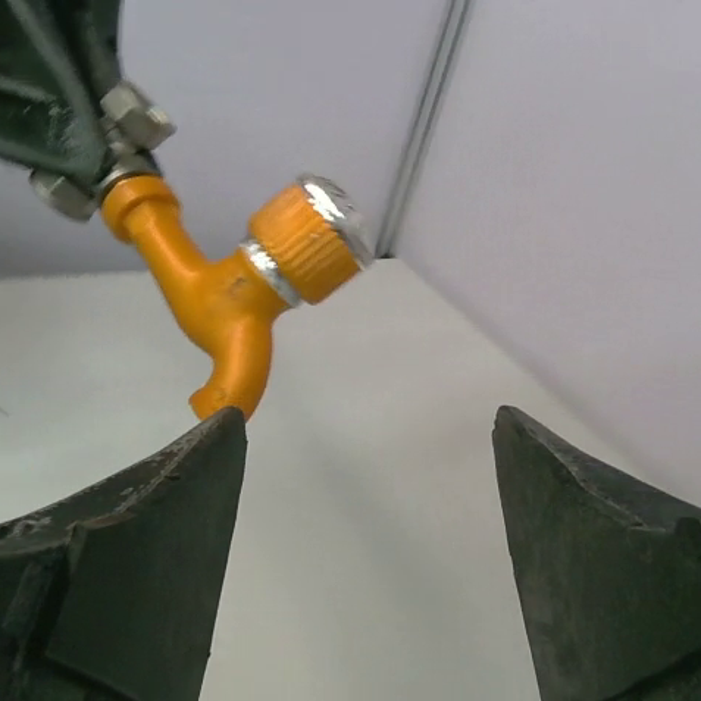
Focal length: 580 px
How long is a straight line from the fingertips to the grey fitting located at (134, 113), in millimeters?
147
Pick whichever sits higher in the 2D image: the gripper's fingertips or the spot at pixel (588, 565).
the gripper's fingertips
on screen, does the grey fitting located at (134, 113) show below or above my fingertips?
above
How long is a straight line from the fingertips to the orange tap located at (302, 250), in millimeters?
62
